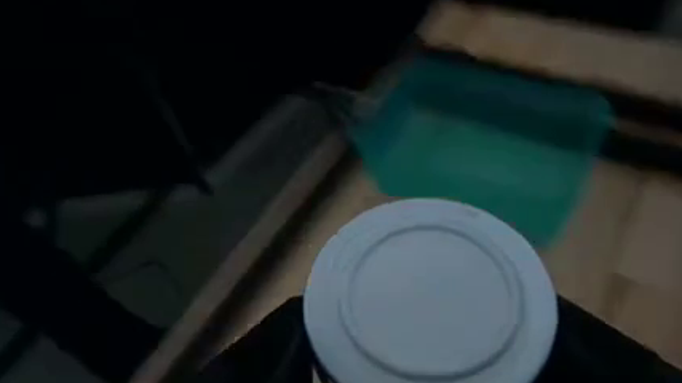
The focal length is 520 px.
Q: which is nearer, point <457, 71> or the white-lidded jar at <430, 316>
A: white-lidded jar at <430, 316>
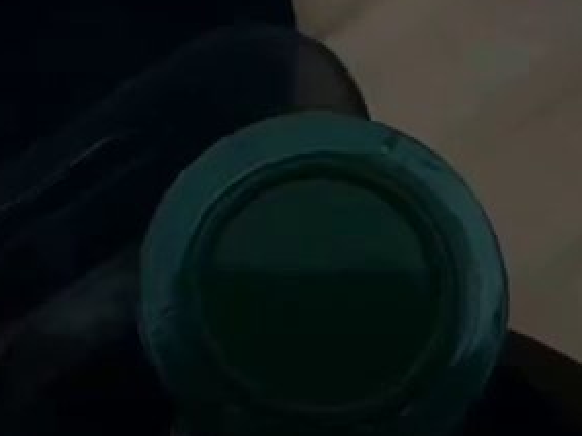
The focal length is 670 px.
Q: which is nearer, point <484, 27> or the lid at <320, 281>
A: lid at <320, 281>
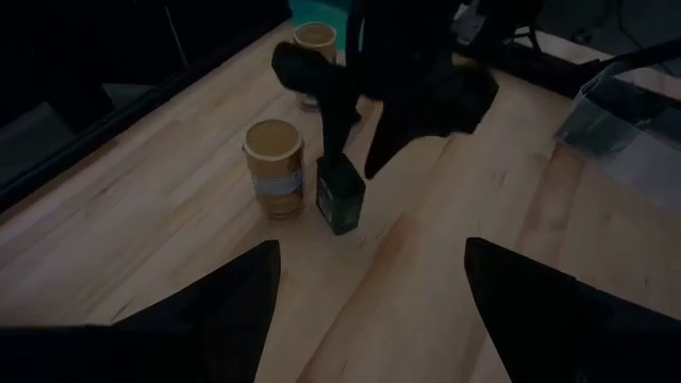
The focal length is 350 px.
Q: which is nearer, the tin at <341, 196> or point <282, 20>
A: tin at <341, 196>
